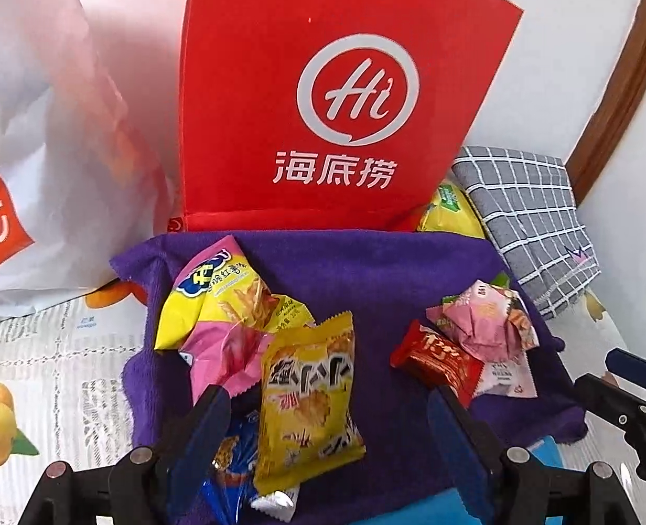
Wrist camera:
closer to camera (the spot at [347, 213] vs the spot at [313, 439]) ... the spot at [313, 439]
the spot at [476, 238] depth (from camera) ... 32 cm
the spot at [574, 461] depth from viewpoint ... 19 cm
the spot at [313, 439] to the spot at [341, 225] dist ... 19 cm
camera depth of the spot at [341, 225] ... 28 cm
nearest to cam (the spot at [526, 435]|the spot at [194, 70]) ... the spot at [194, 70]
distance the spot at [526, 435] to the spot at [347, 213] ... 23 cm
